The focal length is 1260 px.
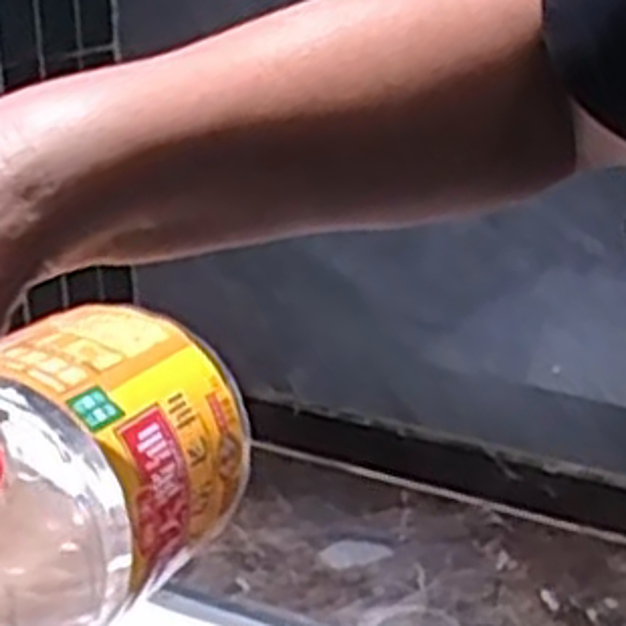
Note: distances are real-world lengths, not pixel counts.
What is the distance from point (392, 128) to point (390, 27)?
33 mm

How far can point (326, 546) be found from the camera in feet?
3.179

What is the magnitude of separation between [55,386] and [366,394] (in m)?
0.627

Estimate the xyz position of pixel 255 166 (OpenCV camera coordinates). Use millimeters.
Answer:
(-16, -42, 366)

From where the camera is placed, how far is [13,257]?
0.324 m

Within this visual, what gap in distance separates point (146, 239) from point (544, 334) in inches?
24.57

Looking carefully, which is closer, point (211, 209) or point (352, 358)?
point (211, 209)

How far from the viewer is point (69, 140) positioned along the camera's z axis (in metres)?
0.333

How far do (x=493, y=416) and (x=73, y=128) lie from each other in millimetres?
694

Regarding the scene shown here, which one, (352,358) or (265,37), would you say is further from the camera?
(352,358)

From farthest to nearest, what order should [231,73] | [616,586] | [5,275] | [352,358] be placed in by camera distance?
[352,358]
[616,586]
[231,73]
[5,275]

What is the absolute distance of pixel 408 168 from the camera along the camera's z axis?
0.393m

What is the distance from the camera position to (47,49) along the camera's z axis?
100.2 cm

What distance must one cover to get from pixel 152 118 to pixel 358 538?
0.678m

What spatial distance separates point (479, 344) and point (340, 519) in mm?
180

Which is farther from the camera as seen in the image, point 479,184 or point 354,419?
point 354,419

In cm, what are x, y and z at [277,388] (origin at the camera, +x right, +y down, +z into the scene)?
(-3.0, 6.5, 108.1)

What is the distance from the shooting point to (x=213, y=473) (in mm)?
466

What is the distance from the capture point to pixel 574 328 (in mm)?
938

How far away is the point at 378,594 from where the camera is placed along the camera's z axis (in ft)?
3.000

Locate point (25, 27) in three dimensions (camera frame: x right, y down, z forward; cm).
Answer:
(-21.6, -21.5, 97.5)

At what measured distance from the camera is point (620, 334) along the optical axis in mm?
922

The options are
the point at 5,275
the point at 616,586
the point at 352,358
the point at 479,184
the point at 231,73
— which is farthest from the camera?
the point at 352,358
